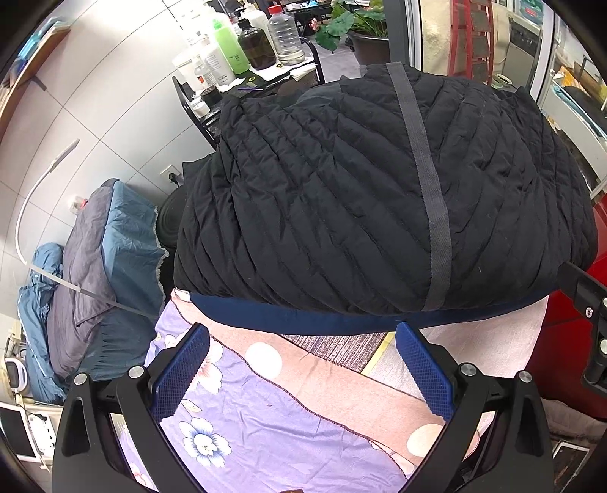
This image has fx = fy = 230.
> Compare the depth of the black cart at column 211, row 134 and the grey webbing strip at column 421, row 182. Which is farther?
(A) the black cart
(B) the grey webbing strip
(A)
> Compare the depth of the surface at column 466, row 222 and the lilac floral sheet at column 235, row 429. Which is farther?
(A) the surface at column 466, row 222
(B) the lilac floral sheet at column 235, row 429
(B)
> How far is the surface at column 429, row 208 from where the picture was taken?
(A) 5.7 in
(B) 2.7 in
(A)
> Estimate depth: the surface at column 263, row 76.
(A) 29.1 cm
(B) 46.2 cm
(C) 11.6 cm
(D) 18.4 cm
(B)
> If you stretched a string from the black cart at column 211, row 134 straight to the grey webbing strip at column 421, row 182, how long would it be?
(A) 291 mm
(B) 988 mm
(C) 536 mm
(C)
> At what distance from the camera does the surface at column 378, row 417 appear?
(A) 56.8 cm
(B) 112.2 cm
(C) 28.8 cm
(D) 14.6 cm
(C)
